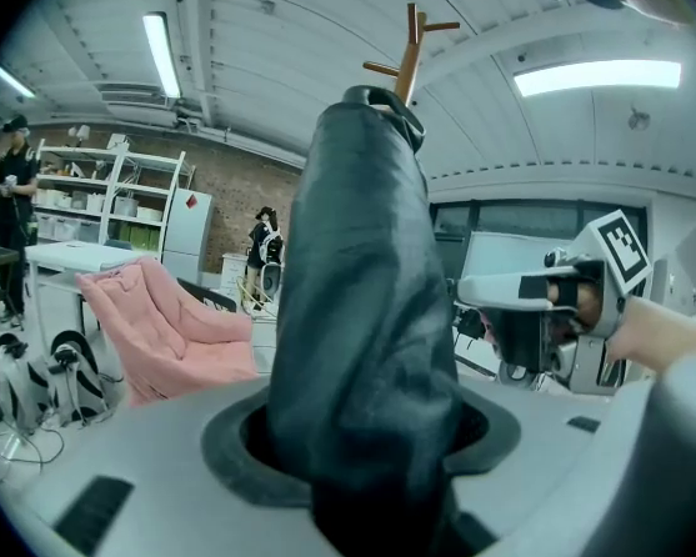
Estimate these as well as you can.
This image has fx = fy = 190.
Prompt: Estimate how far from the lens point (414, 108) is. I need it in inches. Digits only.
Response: 61.1

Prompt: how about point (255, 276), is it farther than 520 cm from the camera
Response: no

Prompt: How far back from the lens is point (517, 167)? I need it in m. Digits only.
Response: 1.742

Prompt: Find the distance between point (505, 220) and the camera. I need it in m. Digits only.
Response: 2.260

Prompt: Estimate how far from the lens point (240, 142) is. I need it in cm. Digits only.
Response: 230.9

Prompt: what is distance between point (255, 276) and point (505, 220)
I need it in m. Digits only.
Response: 3.767

